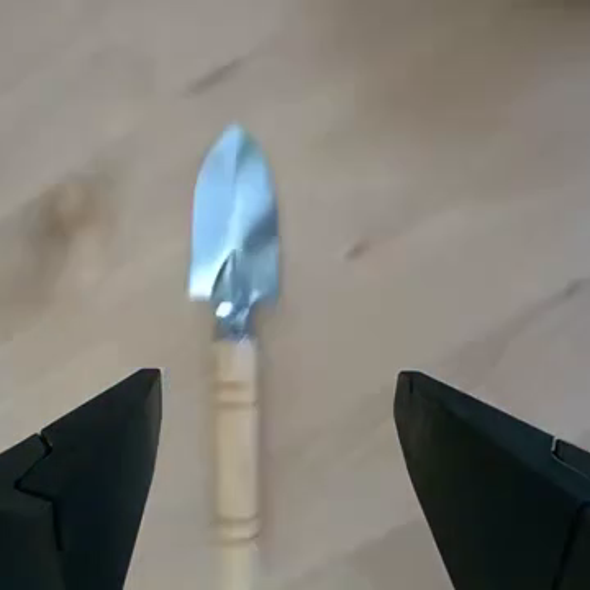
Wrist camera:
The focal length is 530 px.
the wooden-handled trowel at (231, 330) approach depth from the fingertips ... 3 inches
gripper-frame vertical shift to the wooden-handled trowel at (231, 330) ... down: 1 inch
